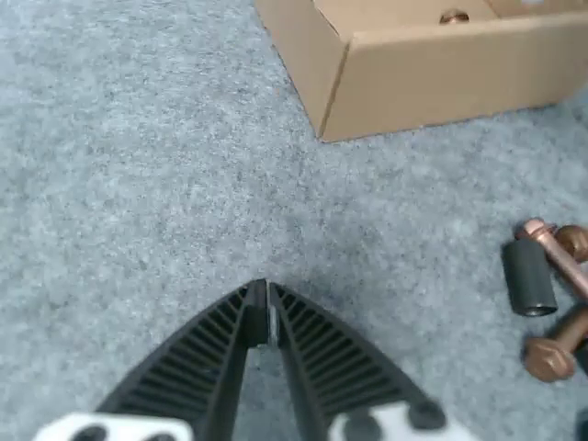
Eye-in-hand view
The z-distance from the camera to the spot at column 574, row 378 is 19 cm.
The camera is separated from the gray carpet located at column 139, row 184 by 20 cm.
Along the camera's viewing axis, the copper bolt located at column 551, row 246 is 21 cm out.
Measured from the camera, the spot at column 448, row 171 is 24 cm away.
The spot at column 493, row 285 appears at a camera distance of 21 cm.
Going straight from the gray carpet located at column 139, row 184 to the copper bolt located at column 551, row 246 covers 21 cm.
The actual distance between the spot at column 448, row 171 and the spot at column 574, row 378 is close to 12 cm.
